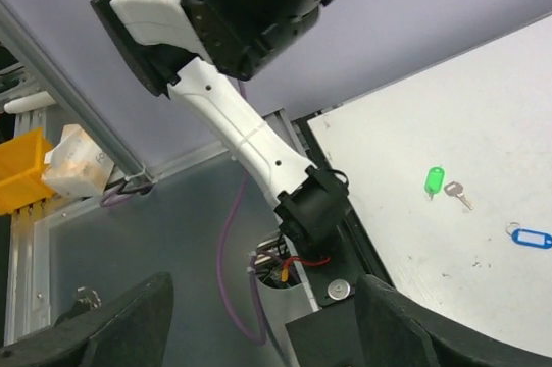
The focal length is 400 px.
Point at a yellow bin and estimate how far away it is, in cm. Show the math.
Position in the image: (13, 172)
Endpoints: (0, 145), (24, 206)
Apparent size = sqrt((24 - 0)**2 + (206 - 145)**2) = 66 px
True size ~ 13.8 cm
Distance from the camera = focal length * true size / apparent size = 400 * 13.8 / 66 = 83.6 cm
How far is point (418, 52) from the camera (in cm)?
74.4
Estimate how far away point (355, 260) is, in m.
0.572
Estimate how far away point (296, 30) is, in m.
0.260
